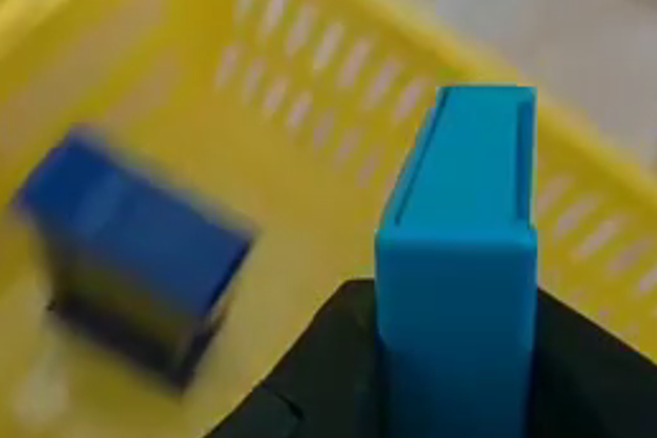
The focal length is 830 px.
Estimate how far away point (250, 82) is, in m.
0.199
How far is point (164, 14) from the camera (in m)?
0.184
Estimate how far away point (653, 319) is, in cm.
17.8
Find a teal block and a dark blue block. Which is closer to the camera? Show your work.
Teal block: pixel (459, 286), depth: about 8.1 cm
Dark blue block: pixel (131, 250), depth: about 12.8 cm
Comparison: 8.1 < 12.8
Answer: teal block
